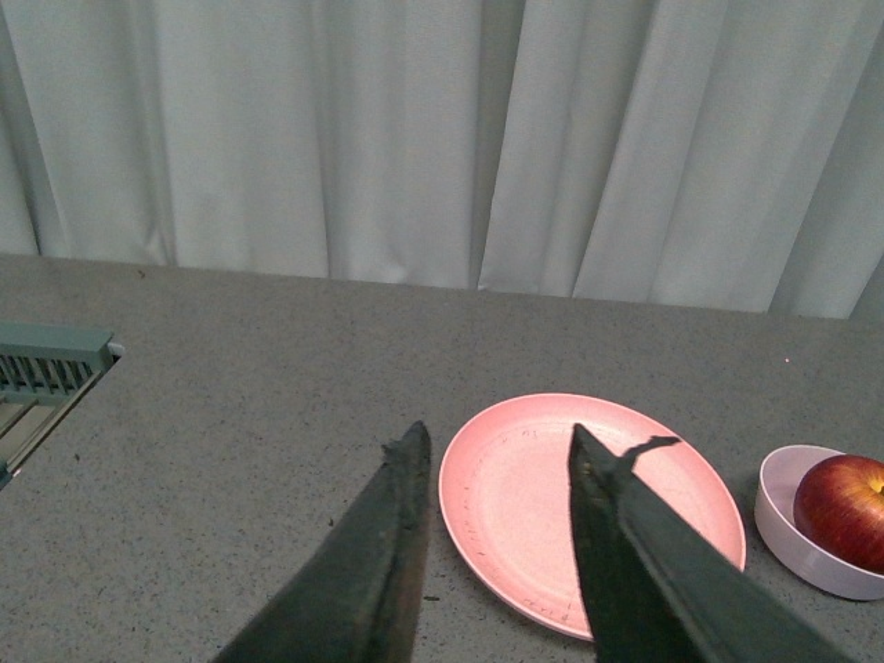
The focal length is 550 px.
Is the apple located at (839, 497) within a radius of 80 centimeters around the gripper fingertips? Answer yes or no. yes
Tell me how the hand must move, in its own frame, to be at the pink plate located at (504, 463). Measured from the fingertips in the gripper's own frame, the pink plate located at (504, 463) lies 0.044 meters to the right, 0.256 meters down and 0.272 meters forward.
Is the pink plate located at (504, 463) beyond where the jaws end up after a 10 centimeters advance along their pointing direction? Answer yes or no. yes
